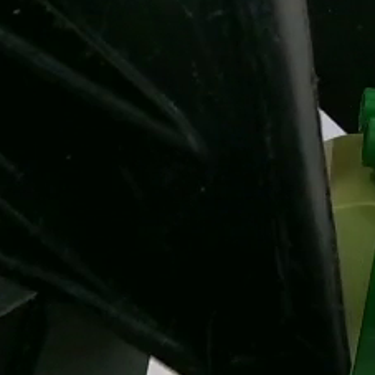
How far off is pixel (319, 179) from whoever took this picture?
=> Around 6.1 cm.
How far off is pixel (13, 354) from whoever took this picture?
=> Around 7.9 cm.
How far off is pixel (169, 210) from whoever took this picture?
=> Around 6.6 cm.
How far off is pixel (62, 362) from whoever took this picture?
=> Around 9.3 cm.
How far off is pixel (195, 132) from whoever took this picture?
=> Around 6.0 cm.
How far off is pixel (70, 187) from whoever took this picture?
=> Around 6.8 cm.
